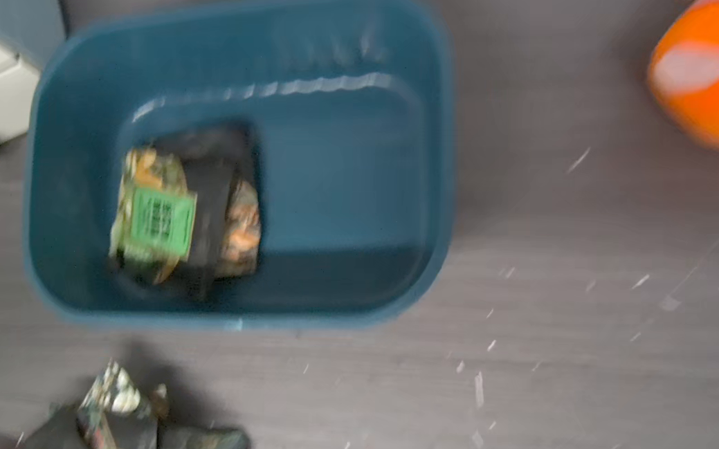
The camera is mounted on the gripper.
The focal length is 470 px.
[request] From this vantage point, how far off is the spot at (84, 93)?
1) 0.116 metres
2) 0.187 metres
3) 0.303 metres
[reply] 3)
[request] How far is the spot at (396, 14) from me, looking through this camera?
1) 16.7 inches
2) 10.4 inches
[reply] 2)
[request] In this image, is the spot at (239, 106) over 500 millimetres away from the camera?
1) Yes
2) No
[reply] 2)
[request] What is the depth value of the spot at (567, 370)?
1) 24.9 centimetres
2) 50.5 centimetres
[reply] 1)
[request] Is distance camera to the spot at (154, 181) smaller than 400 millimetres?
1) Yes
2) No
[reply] 1)
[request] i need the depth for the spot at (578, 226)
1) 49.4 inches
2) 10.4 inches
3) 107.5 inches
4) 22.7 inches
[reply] 2)
